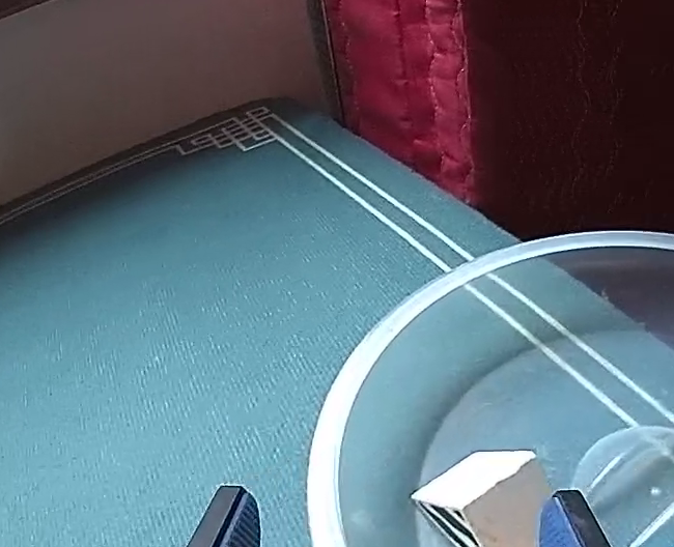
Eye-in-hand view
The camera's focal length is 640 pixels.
Of the white-and-tan wedge seen at (486, 498) and the point at (24, 403), which has the smaller depth?

white-and-tan wedge seen at (486, 498)

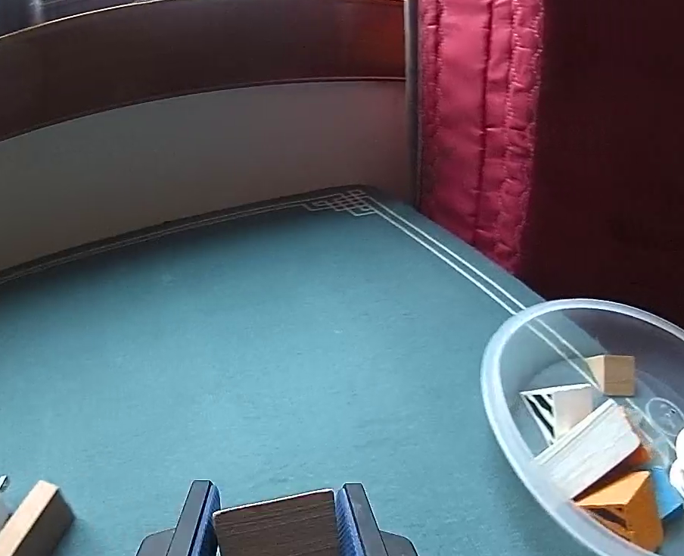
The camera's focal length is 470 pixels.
Of the red quilted mattress seen at (614, 87) and the orange wedge seen at (623, 509), which has the smaller depth?

orange wedge

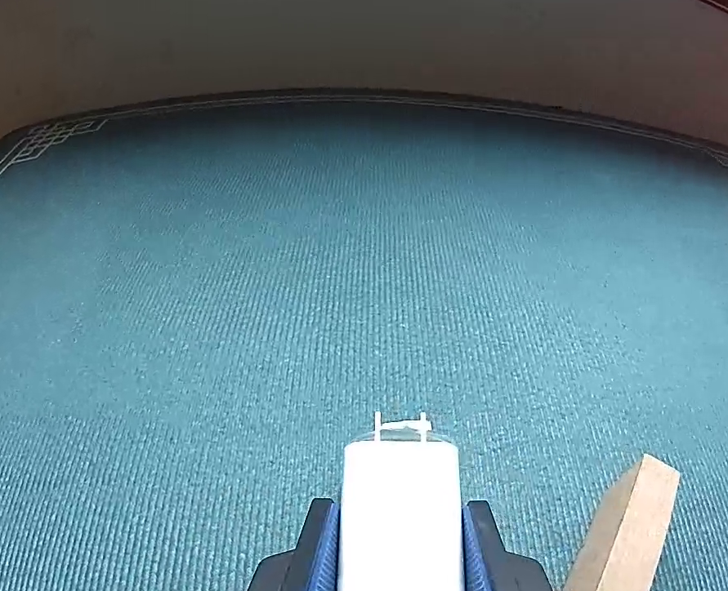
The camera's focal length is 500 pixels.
Of the point at (574, 187) and the green worktop seen at (200, 337), which has the smaller depth?

green worktop seen at (200, 337)

